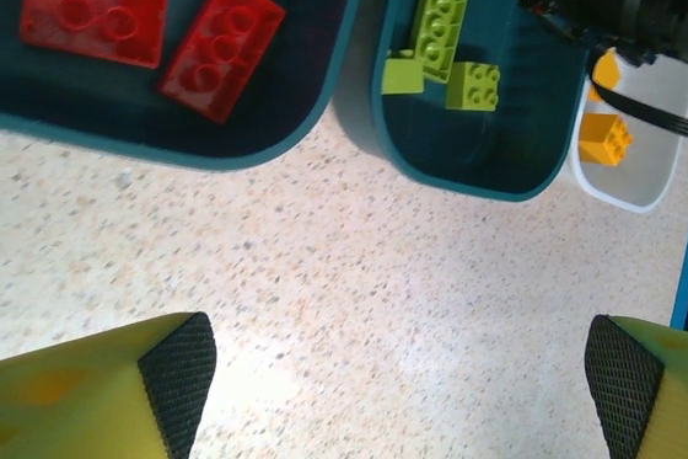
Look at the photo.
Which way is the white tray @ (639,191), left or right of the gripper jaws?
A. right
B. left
A.
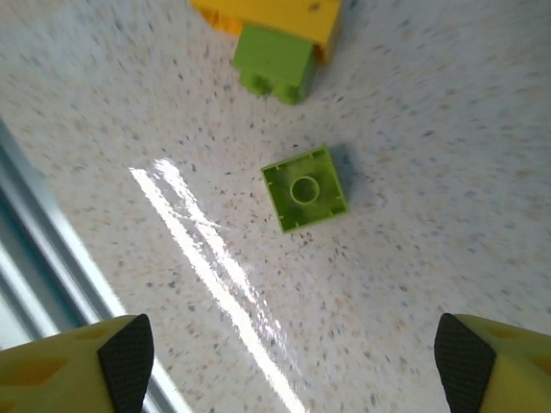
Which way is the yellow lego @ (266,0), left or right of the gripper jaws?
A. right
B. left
B.
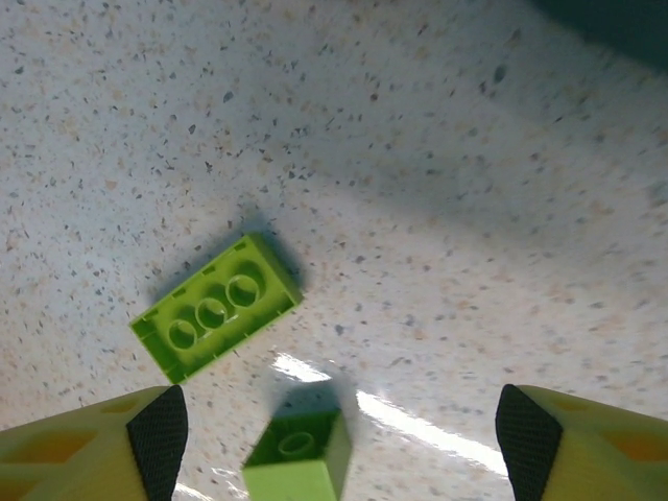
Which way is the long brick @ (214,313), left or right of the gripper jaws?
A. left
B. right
A.
